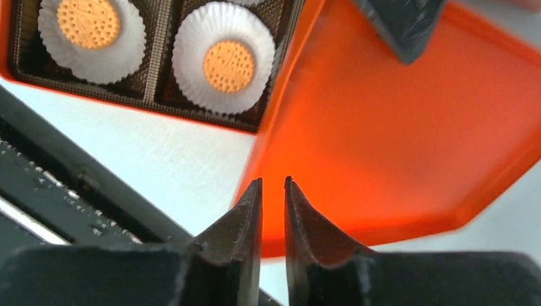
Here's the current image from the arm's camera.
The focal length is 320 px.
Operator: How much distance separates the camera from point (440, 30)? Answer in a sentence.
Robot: I'd say 20.3 cm.
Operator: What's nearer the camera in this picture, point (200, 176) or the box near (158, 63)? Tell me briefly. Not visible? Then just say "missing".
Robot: the box near (158, 63)
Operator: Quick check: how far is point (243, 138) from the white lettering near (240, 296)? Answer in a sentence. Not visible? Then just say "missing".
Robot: missing
